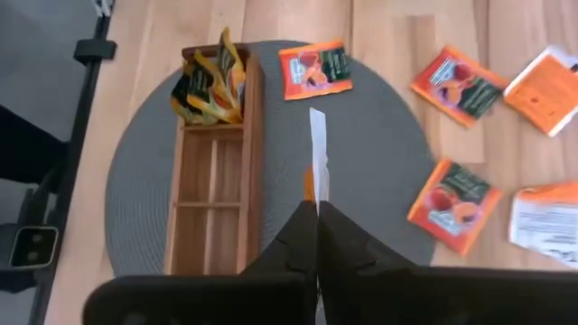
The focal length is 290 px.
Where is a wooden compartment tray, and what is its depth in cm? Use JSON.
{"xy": [213, 227], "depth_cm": 31.1}
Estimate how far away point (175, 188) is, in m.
0.283
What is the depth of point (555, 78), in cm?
29.6
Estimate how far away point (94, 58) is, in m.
0.393
